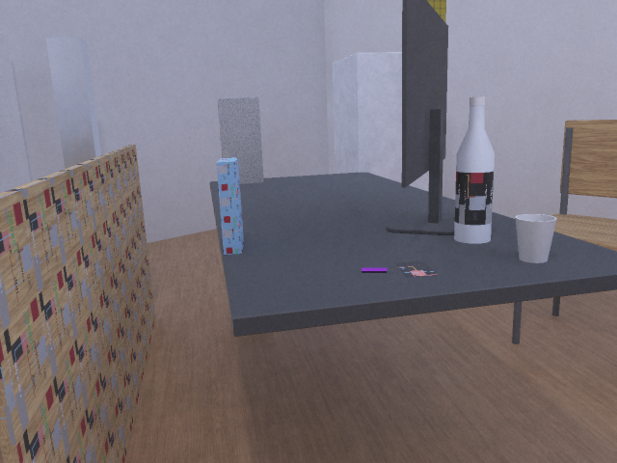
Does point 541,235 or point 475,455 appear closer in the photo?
point 541,235

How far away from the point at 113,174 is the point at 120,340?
52.0 centimetres

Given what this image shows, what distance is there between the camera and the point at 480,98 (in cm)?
102.5

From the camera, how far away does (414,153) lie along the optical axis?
1027mm

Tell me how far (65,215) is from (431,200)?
0.815 m

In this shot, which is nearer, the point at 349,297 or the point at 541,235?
the point at 349,297

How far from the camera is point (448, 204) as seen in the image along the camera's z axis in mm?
1512

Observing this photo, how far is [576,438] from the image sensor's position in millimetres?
1420

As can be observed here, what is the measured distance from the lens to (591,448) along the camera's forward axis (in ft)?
4.519

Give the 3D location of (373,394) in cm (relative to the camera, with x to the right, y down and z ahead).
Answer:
(21.6, 54.2, 167.8)

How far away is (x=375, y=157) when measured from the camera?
242.2cm

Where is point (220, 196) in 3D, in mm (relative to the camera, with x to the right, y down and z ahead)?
(-180, -72, 1029)

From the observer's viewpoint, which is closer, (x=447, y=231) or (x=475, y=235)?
(x=475, y=235)

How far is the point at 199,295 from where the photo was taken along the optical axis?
268.6cm

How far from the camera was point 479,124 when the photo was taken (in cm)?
103.6

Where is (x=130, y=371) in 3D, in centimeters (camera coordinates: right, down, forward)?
(-56.6, 44.7, 160.9)

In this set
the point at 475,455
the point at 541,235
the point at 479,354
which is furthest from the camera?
the point at 479,354

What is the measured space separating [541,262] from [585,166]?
136.9cm

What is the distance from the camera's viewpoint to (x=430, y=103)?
119.0cm

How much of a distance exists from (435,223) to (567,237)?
288 mm

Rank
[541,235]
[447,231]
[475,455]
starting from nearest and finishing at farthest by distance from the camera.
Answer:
1. [541,235]
2. [447,231]
3. [475,455]

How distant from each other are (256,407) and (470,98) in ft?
3.756

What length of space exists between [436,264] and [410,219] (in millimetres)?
363
